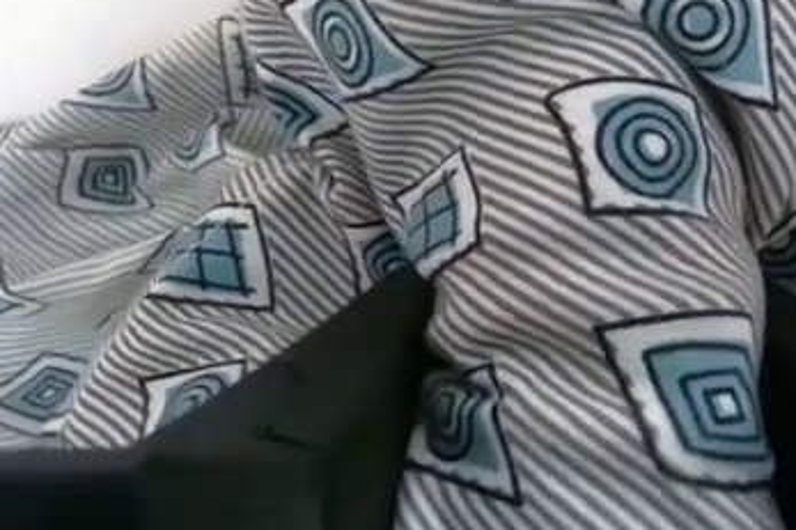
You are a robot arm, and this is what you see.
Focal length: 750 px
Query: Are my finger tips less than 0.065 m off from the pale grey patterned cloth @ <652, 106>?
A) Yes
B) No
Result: A
